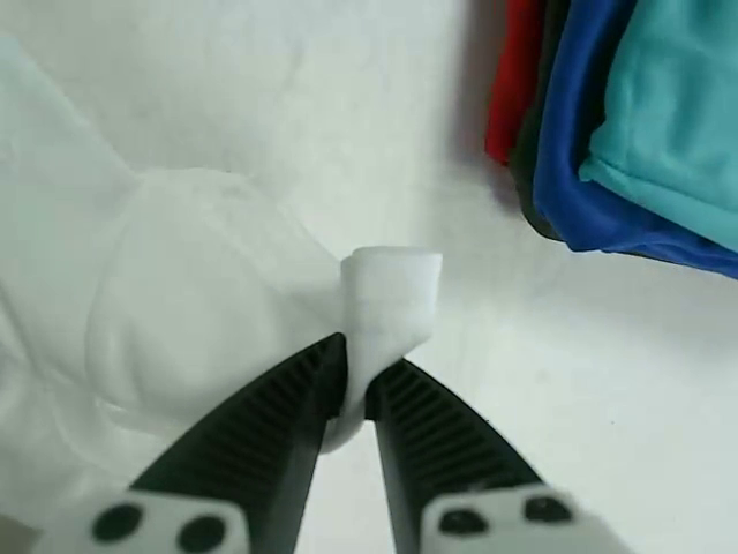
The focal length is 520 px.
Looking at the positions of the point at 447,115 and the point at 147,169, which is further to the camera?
the point at 447,115

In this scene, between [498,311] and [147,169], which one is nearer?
[147,169]

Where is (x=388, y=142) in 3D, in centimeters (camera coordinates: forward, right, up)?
(20.8, 0.3, 5.4)

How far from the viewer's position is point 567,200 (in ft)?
0.53

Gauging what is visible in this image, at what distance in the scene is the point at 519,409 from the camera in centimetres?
22.3

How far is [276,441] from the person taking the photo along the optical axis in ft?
0.27

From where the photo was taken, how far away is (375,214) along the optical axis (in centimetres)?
21.0

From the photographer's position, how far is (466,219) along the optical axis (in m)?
0.21

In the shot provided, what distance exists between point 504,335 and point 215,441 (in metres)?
0.16

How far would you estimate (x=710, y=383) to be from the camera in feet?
0.75

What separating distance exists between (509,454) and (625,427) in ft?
0.58

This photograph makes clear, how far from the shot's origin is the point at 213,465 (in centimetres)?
7.5

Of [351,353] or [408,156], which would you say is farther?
[408,156]

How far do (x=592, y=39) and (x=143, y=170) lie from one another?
149 mm

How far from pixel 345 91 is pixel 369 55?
0.02 meters

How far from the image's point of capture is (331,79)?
20.3 cm

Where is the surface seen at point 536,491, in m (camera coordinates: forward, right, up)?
(0.068, 0.020, -0.028)
